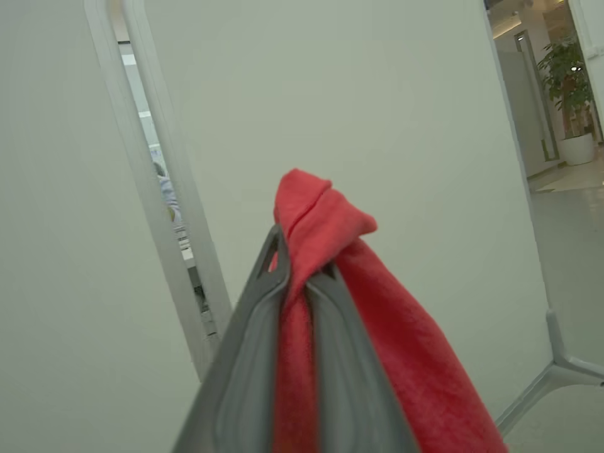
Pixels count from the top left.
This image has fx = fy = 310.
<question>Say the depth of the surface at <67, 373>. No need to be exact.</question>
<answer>about 16 in</answer>
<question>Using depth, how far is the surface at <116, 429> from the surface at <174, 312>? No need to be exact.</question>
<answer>about 7 in</answer>
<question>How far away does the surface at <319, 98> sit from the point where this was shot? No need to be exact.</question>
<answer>about 23 in</answer>
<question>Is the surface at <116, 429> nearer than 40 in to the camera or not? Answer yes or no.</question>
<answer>yes</answer>
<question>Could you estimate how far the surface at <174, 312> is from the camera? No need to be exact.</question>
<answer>about 18 in</answer>
